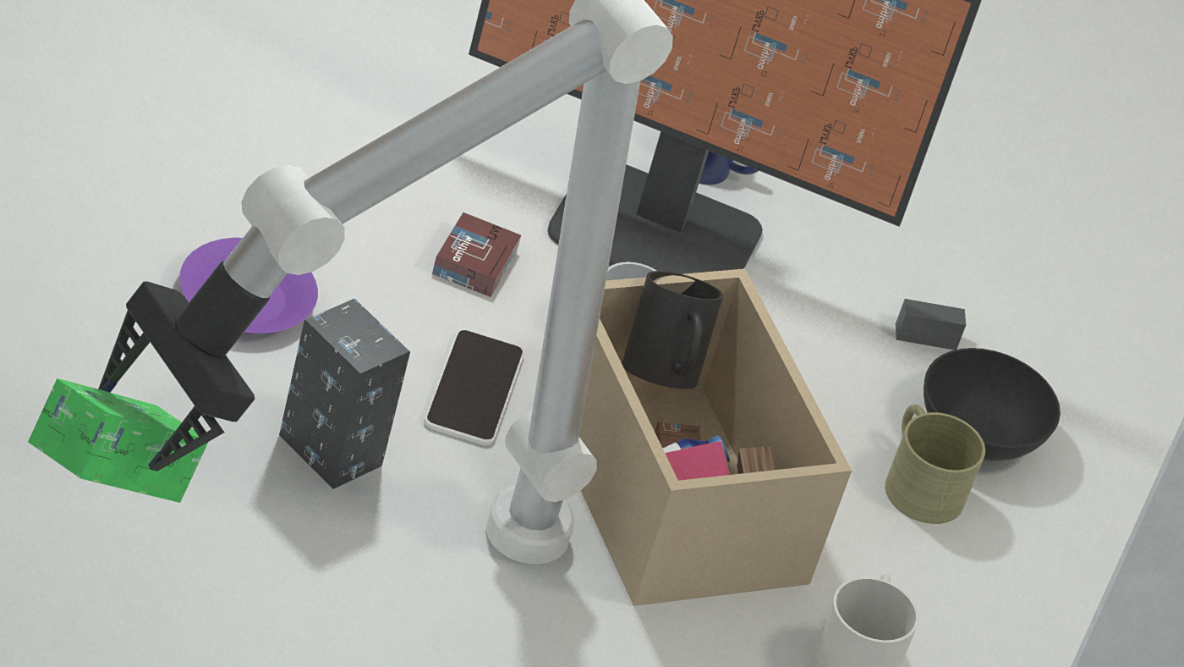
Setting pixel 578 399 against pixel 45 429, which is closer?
pixel 45 429

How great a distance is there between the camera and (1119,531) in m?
3.958

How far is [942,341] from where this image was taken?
4110 mm

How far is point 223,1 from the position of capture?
4294 millimetres

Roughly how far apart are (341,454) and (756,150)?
24.78 inches

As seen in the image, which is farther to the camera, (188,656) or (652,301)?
(652,301)

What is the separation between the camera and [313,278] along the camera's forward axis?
3.945 m

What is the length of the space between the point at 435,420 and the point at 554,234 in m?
0.349

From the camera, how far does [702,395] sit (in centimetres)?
396.9

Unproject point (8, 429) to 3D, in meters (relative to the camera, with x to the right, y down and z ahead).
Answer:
(-0.593, 0.098, 3.713)

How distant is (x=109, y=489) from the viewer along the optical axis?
12.081ft

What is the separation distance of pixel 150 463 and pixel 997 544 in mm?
1048

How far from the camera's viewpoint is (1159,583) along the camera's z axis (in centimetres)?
274.1

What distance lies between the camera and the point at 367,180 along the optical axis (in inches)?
126.55

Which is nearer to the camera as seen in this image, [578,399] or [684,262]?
[578,399]

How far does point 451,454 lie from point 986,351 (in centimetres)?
63.1

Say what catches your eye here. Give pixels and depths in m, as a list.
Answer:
- box (112, 440): 3.240 m
- bowl (994, 399): 4.052 m

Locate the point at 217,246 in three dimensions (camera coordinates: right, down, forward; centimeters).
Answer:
(-40.5, -9.4, 395.3)
